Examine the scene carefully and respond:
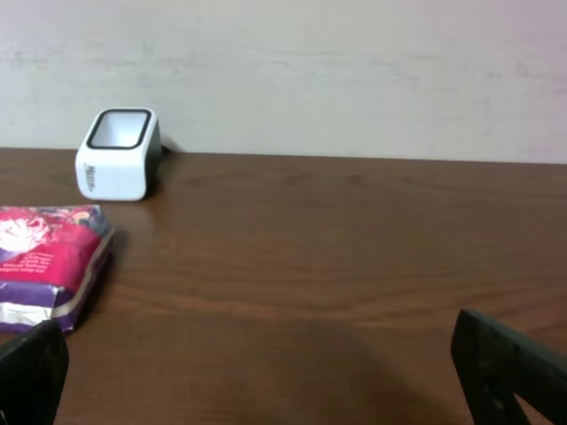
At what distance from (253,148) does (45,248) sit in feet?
1.211

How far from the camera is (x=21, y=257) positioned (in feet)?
0.927

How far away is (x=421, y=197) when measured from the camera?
0.506 meters

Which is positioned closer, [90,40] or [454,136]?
[90,40]

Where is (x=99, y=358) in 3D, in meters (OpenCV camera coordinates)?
(-0.138, 0.110, 0.277)

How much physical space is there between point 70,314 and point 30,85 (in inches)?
17.52

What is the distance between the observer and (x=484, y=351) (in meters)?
0.086

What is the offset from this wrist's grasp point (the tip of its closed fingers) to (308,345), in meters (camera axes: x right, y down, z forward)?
(0.027, 0.068, 0.204)

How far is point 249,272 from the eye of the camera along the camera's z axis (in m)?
0.369

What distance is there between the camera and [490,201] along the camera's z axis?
0.506 metres

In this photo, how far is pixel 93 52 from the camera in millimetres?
527

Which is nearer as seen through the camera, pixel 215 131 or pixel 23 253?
pixel 23 253

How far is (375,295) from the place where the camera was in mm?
350

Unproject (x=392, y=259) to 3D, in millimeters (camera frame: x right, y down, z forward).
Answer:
(108, 47, 394)

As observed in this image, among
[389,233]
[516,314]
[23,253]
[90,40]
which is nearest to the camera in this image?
[23,253]

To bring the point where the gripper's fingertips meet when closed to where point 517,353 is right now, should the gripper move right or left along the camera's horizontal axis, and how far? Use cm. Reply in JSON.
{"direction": "right", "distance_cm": 5.2}

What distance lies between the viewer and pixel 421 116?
1.896ft

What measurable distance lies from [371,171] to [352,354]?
1.084 ft

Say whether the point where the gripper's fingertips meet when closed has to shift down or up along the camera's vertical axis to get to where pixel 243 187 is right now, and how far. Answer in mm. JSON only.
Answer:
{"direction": "up", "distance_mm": 69}

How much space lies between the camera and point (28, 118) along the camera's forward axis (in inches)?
22.82

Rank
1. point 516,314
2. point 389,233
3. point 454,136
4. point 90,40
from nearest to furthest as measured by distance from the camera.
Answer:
point 516,314, point 389,233, point 90,40, point 454,136

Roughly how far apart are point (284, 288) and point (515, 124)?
455 mm

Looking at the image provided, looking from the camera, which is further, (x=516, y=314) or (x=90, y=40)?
(x=90, y=40)

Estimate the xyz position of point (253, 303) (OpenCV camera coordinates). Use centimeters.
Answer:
(-2.7, 8.0, 33.4)

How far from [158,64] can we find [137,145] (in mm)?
155

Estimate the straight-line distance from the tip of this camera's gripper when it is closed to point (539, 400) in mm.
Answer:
58

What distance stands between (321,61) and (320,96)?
4.8 centimetres
